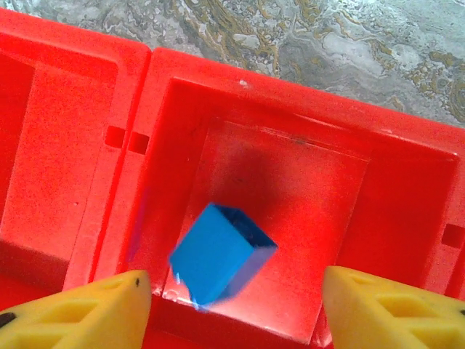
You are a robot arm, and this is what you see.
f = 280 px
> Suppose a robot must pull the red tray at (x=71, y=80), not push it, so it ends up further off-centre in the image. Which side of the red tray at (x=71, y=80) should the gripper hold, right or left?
left
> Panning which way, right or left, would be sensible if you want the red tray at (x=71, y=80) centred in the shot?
left
